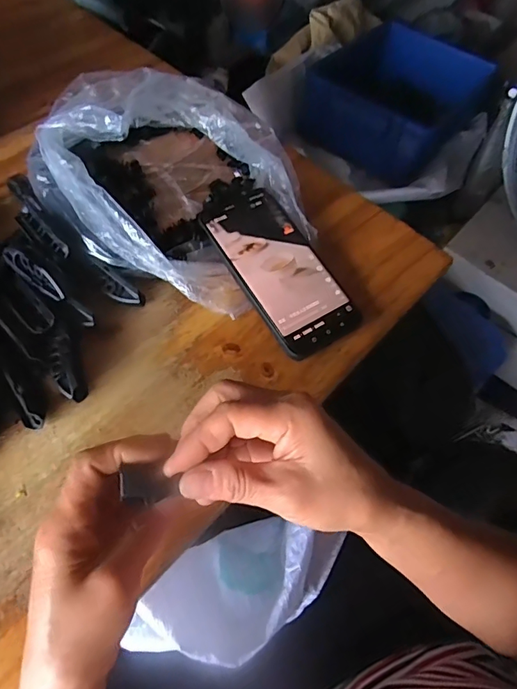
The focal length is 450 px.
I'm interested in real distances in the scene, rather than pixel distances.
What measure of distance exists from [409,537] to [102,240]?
314 millimetres

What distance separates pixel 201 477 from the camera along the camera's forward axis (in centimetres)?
23.1

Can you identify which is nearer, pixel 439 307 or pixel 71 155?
pixel 71 155

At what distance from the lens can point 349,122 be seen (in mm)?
843

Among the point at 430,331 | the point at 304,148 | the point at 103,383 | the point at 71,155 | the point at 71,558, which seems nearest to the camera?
the point at 71,558

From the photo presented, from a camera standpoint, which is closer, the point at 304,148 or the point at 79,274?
the point at 79,274

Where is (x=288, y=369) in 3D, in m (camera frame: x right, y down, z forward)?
(0.024, 0.021, 0.371)

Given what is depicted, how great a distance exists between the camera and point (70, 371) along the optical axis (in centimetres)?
34.0

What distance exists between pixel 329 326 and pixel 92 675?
28.1cm

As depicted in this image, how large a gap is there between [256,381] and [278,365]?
0.94 inches

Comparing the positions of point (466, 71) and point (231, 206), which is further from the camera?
point (466, 71)

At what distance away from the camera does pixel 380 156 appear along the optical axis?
2.805 feet

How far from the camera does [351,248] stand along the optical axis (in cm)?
44.6

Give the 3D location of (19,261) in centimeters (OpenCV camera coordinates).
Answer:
(-19.4, -6.8, 36.9)

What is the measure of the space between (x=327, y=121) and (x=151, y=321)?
65.9cm

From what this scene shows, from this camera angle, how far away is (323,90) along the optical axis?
32.68 inches

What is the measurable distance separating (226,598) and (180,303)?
32.3 cm

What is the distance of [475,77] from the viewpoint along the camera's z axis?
0.964m

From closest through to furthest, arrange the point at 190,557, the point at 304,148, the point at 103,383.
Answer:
the point at 103,383
the point at 190,557
the point at 304,148

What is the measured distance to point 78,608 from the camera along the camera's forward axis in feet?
0.692

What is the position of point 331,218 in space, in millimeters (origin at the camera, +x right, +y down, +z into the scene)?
(73, -126, 454)

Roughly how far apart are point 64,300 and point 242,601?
37.3 centimetres

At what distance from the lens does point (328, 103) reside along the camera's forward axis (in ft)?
2.757
